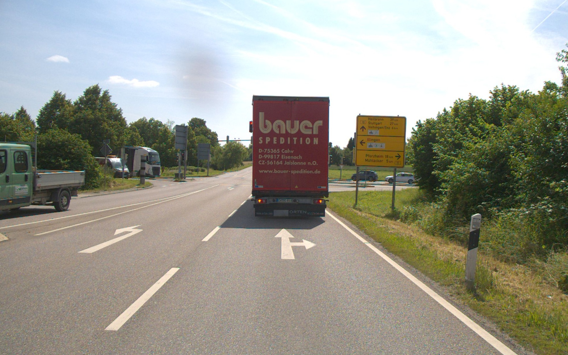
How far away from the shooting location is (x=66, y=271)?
7298 millimetres

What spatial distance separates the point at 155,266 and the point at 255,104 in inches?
350

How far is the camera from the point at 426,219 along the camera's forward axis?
17.4m

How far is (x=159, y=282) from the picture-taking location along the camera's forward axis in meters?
6.78

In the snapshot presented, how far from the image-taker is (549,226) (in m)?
10.6

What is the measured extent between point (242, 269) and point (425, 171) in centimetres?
1991

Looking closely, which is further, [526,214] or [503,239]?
[526,214]

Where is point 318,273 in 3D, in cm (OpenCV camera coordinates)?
(54, 141, 755)

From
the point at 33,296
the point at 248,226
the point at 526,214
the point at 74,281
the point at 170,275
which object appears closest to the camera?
the point at 33,296

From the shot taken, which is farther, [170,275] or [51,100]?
[51,100]

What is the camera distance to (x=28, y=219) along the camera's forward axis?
1477 cm

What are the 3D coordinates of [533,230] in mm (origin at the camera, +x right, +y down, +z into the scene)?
(5456, 1115, 10667)

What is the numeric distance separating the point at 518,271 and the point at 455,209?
5.87 meters

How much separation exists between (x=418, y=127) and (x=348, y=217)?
504 inches

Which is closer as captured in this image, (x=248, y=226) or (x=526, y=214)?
(x=526, y=214)

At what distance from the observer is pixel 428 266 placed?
824 centimetres

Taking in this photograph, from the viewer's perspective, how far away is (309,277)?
7189 mm

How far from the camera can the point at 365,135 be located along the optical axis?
2516 centimetres

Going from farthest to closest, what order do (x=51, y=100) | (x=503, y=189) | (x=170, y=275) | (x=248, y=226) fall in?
(x=51, y=100), (x=503, y=189), (x=248, y=226), (x=170, y=275)

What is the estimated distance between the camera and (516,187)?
14277 millimetres

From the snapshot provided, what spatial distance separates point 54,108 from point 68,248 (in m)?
52.8

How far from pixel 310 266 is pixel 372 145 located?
696 inches

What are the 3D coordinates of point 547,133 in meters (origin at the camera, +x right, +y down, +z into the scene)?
(6.46, -1.02, 11.94)
